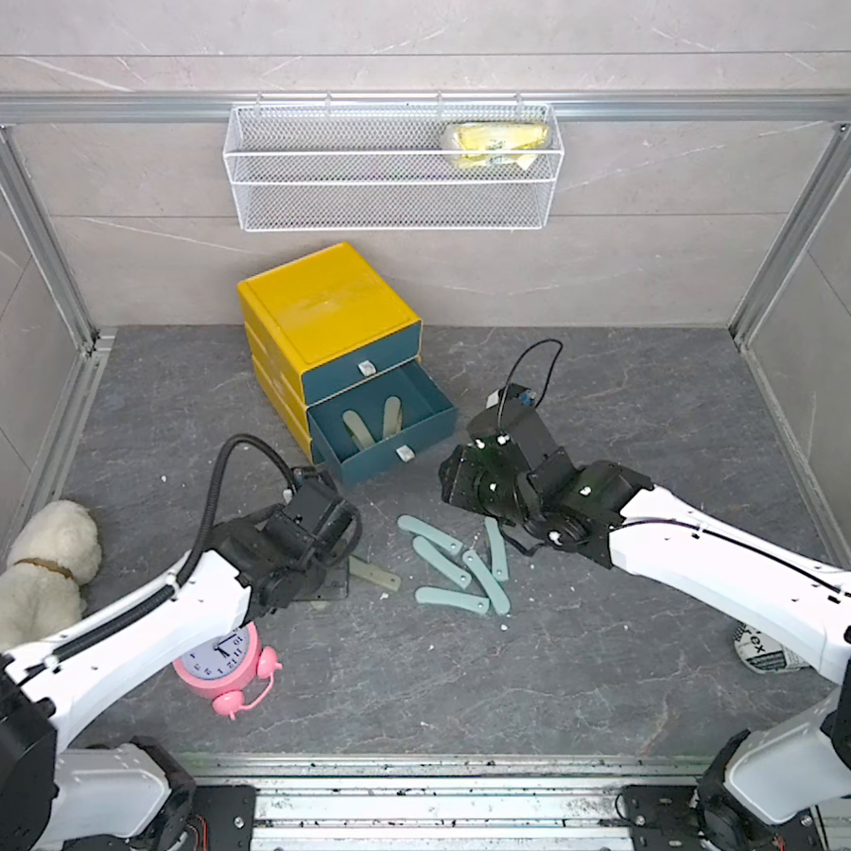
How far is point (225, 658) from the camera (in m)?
0.844
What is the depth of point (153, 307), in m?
1.230
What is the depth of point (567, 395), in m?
1.141
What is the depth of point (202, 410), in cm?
112.3
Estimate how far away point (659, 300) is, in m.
1.227
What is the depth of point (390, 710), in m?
0.831
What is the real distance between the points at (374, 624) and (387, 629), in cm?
1.7
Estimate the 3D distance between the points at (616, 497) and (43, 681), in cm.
45.2
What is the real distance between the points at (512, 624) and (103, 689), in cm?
57.1
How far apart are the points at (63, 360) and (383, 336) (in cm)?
64.1
